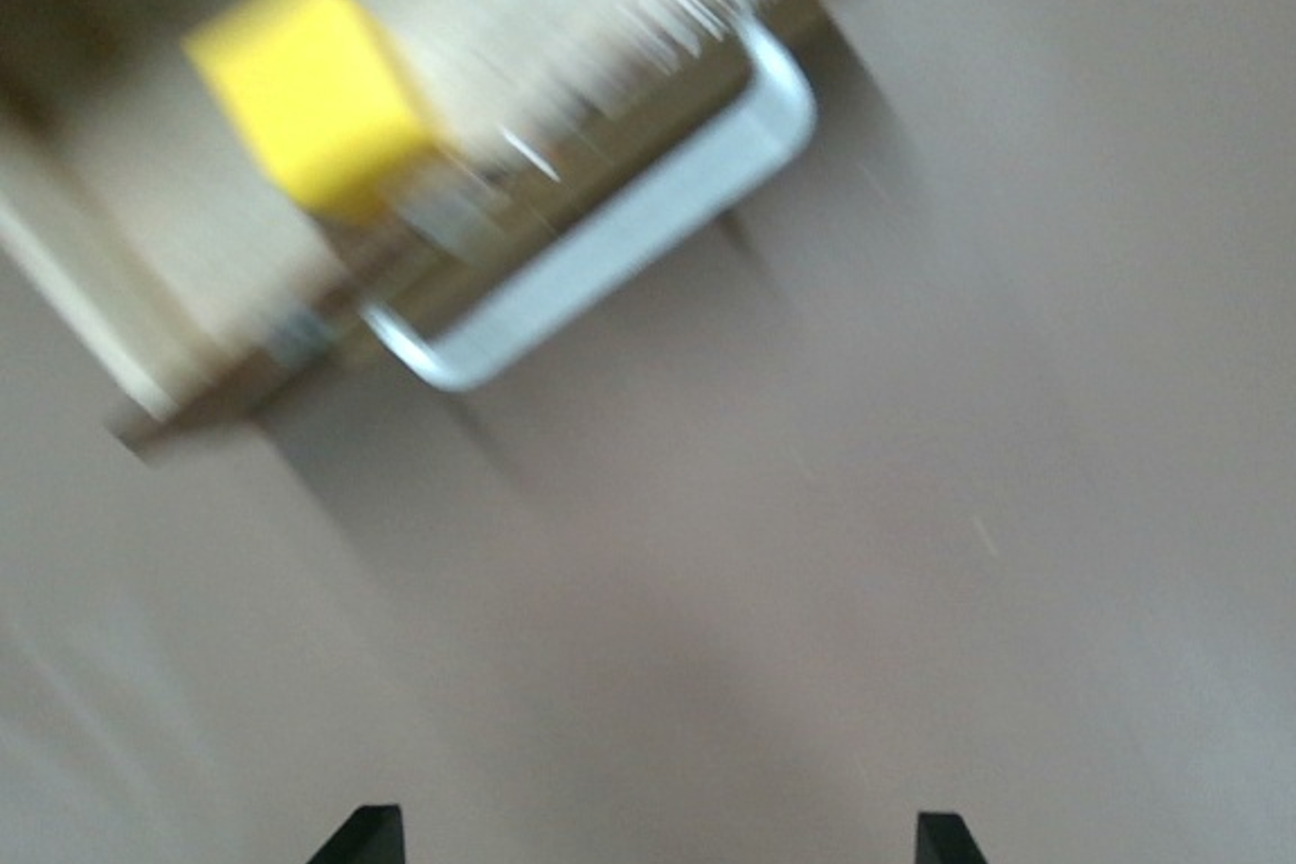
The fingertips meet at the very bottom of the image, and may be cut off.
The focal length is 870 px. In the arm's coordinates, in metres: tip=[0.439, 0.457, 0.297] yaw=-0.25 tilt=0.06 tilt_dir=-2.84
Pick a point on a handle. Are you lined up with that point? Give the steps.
Handle: pixel (757, 136)
Going straight down, the gripper lands at: (727, 544)
Offset right in the image ≈ 0.017 m
Offset up in the image ≈ 0.166 m
Image right, in the arm's axes = (cos(yaw), sin(yaw)) = (cos(-0.25), sin(-0.25)) = (0.969, -0.247)
Image up, in the arm's axes = (-sin(yaw), cos(yaw)) = (0.247, 0.969)
Move = offset right × image right + offset up × image up = 0.017 × (0.969, -0.247) + 0.166 × (0.247, 0.969) = (0.057, 0.157) m
Goal = tip + move = (0.439, 0.457) + (0.057, 0.157) = (0.496, 0.614) m
Distance to move = √(0.057² + 0.157²) = 0.167 m
Lined up (within 0.02 m)? 0.167 ≥ 0.02, so no
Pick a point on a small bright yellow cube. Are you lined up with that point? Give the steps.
Small bright yellow cube: pixel (302, 73)
Going straight down, the gripper lands at: (727, 544)
Offset right in the image ≈ -0.125 m
Offset up in the image ≈ 0.184 m
Image right, in the arm's axes = (cos(yaw), sin(yaw)) = (cos(-0.25), sin(-0.25)) = (0.969, -0.247)
Image up, in the arm's axes = (-sin(yaw), cos(yaw)) = (0.247, 0.969)
Move = offset right × image right + offset up × image up = -0.125 × (0.969, -0.247) + 0.184 × (0.247, 0.969) = (-0.076, 0.209) m
Goal = tip + move = (0.439, 0.457) + (-0.076, 0.209) = (0.363, 0.666) m
Distance to move = √((-0.076)² + 0.209²) = 0.222 m
Lined up (within 0.02 m)? 0.222 ≥ 0.02, so no
